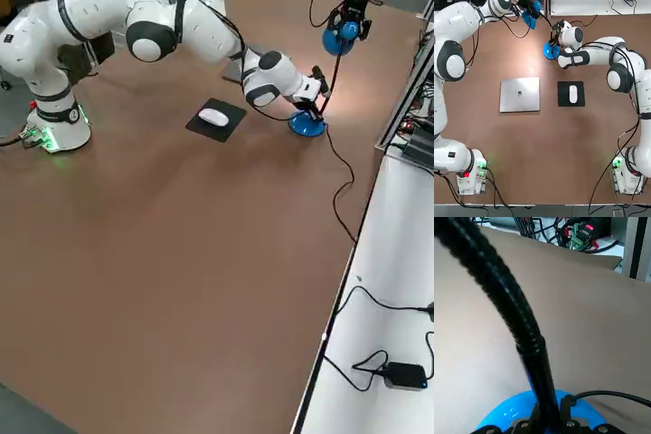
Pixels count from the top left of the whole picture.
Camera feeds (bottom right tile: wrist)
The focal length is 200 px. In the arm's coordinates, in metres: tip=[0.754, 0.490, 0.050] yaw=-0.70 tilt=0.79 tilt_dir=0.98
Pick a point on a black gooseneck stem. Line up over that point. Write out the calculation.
Black gooseneck stem: at (506, 305)
Going straight down, the gripper lands at: (554, 407)
Gap right in the image: about 0.004 m
Gap up in the image: about -0.007 m (as if seen from straight overhead; perspective puts the point's pixel above the landing spot)
Image right, in the arm's axes = (cos(yaw), sin(yaw)) = (cos(-0.70), sin(-0.70)) = (0.765, -0.644)
Image up, in the arm's axes = (-sin(yaw), cos(yaw)) = (0.644, 0.765)
Move = gap right * image right + gap up * image up = 0.004 * (0.765, -0.644) + (-0.007) * (0.644, 0.765) = (-0.001, -0.008) m
Target = tip + move = (0.754, 0.490) + (-0.001, -0.008) = (0.753, 0.482) m
Length of the move = sqrt((-0.001)^2 + (-0.008)^2) = 0.008 m
Lined up to begin with (within 0.02 m)? 0.008 < 0.02, so yes
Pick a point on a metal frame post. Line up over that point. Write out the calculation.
Metal frame post: at (639, 247)
Going straight down, the gripper lands at: (554, 407)
Gap right in the image: about 0.110 m
Gap up in the image: about 0.195 m
Image right, in the arm's axes = (cos(yaw), sin(yaw)) = (cos(-0.70), sin(-0.70)) = (0.765, -0.644)
Image up, in the arm's axes = (-sin(yaw), cos(yaw)) = (0.644, 0.765)
Move = gap right * image right + gap up * image up = 0.110 * (0.765, -0.644) + 0.195 * (0.644, 0.765) = (0.210, 0.078) m
Target = tip + move = (0.754, 0.490) + (0.210, 0.078) = (0.964, 0.568) m
Length of the move = sqrt(0.210^2 + 0.078^2) = 0.224 m
Lined up to begin with (within 0.02 m)? 0.224 >= 0.02, so no
